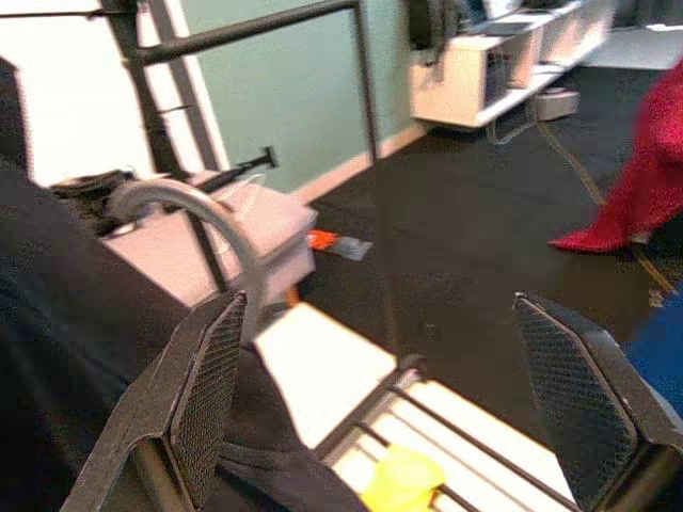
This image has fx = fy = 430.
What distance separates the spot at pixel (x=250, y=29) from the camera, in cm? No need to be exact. Looks like 47 centimetres.
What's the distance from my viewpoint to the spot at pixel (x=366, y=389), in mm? The camera is 1026 millimetres from the spot at pixel (x=366, y=389).
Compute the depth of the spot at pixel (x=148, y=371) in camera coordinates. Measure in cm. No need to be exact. That's 8 centimetres.
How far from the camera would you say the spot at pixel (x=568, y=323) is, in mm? The camera is 89 millimetres from the spot at pixel (x=568, y=323).
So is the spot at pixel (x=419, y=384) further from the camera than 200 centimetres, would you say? no
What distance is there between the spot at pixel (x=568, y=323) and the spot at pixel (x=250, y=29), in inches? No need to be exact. Best guess: 19 inches.
